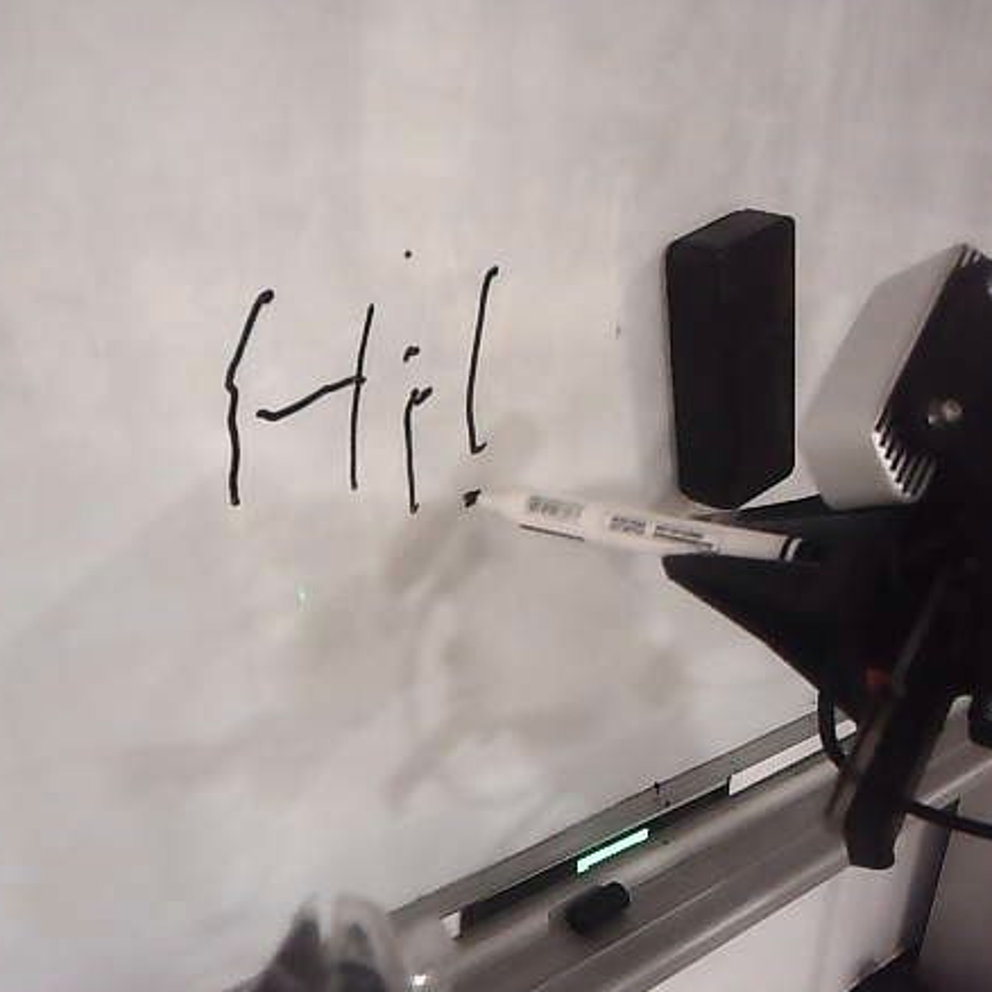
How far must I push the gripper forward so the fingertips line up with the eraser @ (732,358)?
34.7 centimeters
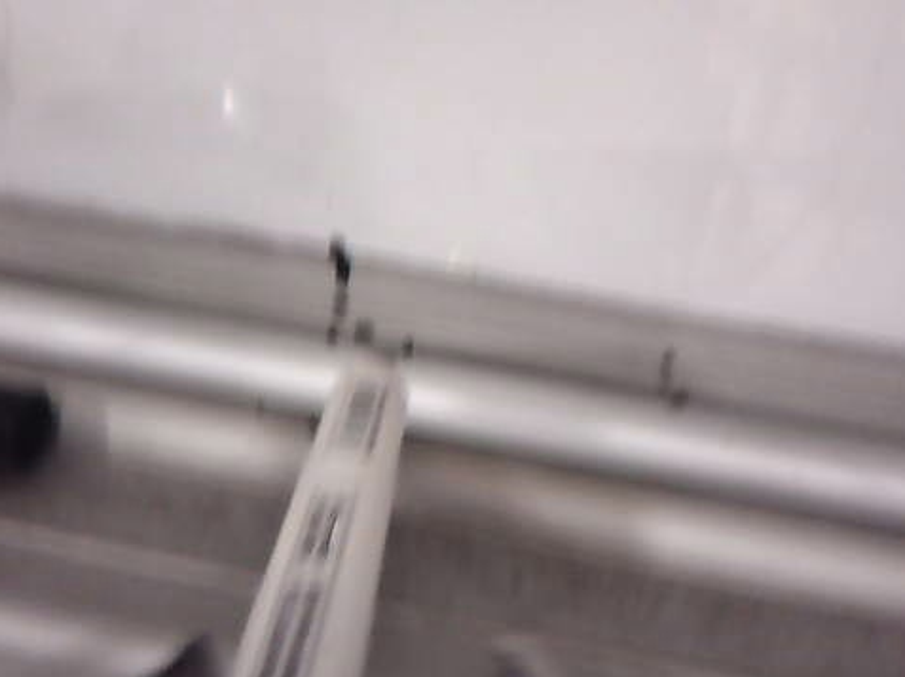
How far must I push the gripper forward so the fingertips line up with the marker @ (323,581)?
1.3 centimeters
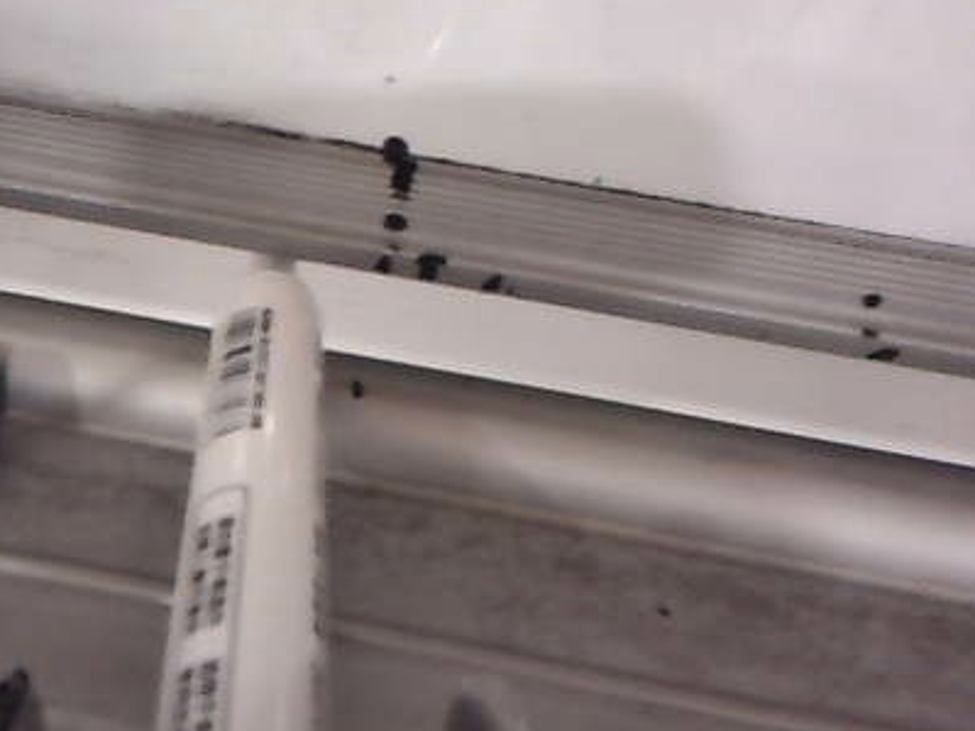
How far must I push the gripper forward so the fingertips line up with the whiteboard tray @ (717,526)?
4.9 centimeters
